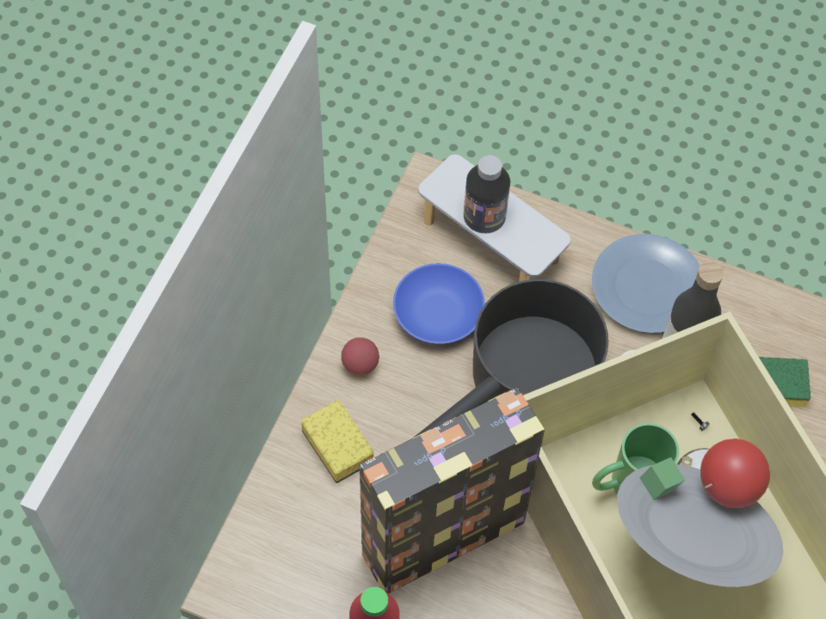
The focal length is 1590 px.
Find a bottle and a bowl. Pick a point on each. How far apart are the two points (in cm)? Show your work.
Bottle: at (486, 196), depth ≈ 203.9 cm
Bowl: at (438, 303), depth ≈ 213.6 cm
Difference in the image plane ≈ 14.9 cm
Depth difference = 213.6 − 203.9 = 9.7 cm
Total distance = √(difference in the image plane² + depth difference²) = √(14.9² + 9.7²) = 17.8 cm
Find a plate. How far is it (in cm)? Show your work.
Location: (700, 532)
Edges: (622, 483), (775, 571)
Span in the image = √((775 − 622)² + (571 − 483)²) = 177 px
Physical span ≈ 19.9 cm
Depth = focal length × physical span / span in the image = 1590 × 19.9 / 177 = 178.8 cm
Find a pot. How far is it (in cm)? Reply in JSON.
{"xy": [531, 341], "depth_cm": 211.0}
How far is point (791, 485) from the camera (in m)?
1.946
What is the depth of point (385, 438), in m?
2.042
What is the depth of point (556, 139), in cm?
304.7
